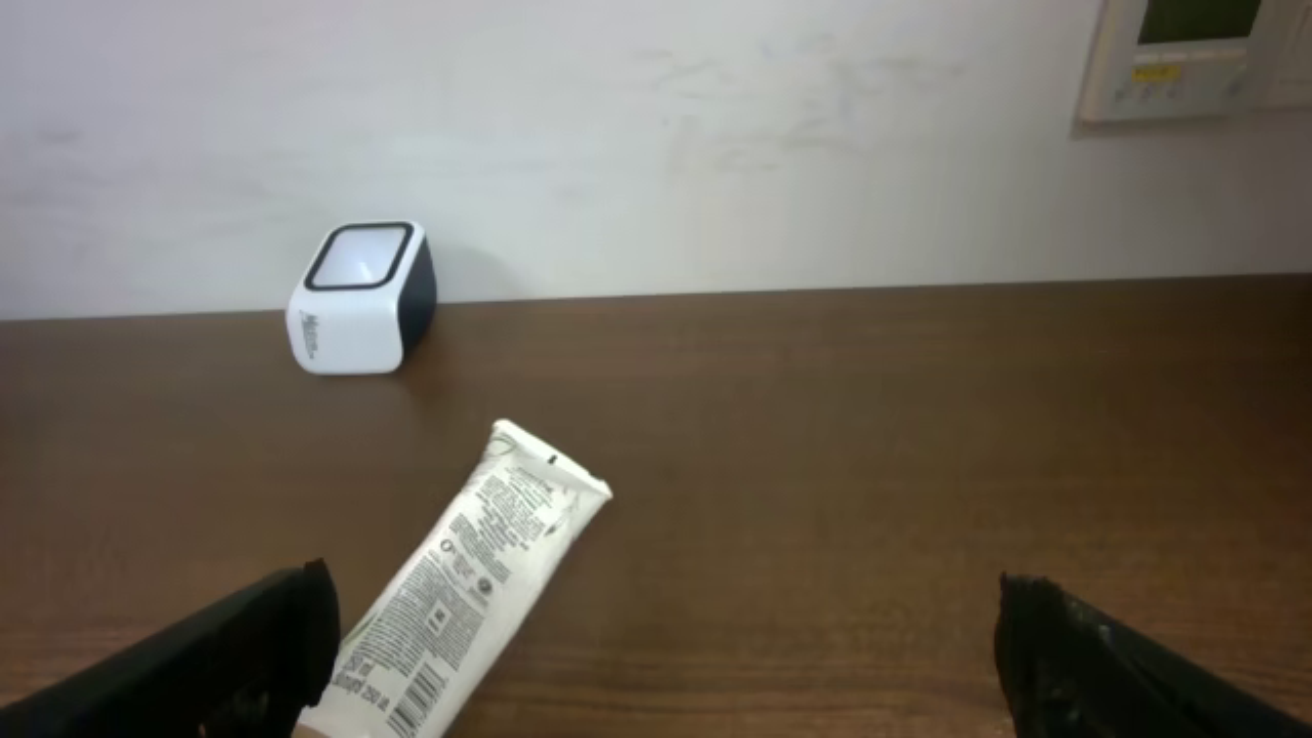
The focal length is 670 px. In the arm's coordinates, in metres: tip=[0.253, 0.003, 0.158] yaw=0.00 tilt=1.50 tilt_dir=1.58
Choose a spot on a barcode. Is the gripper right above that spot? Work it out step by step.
Barcode: pixel (421, 695)
Spot straight below the gripper: below the image
Offset right in the image ≈ -0.094 m
Offset up in the image ≈ 0.086 m
Image right, in the arm's axes = (cos(yaw), sin(yaw)) = (cos(0.00), sin(0.00)) = (1.000, 0.000)
Image up, in the arm's axes = (-sin(yaw), cos(yaw)) = (0.000, 1.000)
Move = offset right × image right + offset up × image up = -0.094 × (1.000, 0.000) + 0.086 × (0.000, 1.000) = (-0.094, 0.086) m
New position = tip + move = (0.253, 0.003) + (-0.094, 0.086) = (0.159, 0.089) m
Distance to move = √((-0.094)² + 0.086²) = 0.127 m
Lined up (within 0.02 m)? 0.127 ≥ 0.02, so no
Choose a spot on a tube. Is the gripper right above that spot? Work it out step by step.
Tube: pixel (431, 636)
Spot straight below the gripper: below the image
Offset right in the image ≈ -0.095 m
Offset up in the image ≈ 0.106 m
Image right, in the arm's axes = (cos(yaw), sin(yaw)) = (cos(0.00), sin(0.00)) = (1.000, 0.000)
Image up, in the arm's axes = (-sin(yaw), cos(yaw)) = (0.000, 1.000)
Move = offset right × image right + offset up × image up = -0.095 × (1.000, 0.000) + 0.106 × (0.000, 1.000) = (-0.095, 0.106) m
New position = tip + move = (0.253, 0.003) + (-0.095, 0.106) = (0.158, 0.109) m
Distance to move = √((-0.095)² + 0.106²) = 0.142 m
Lined up (within 0.02 m)? 0.142 ≥ 0.02, so no
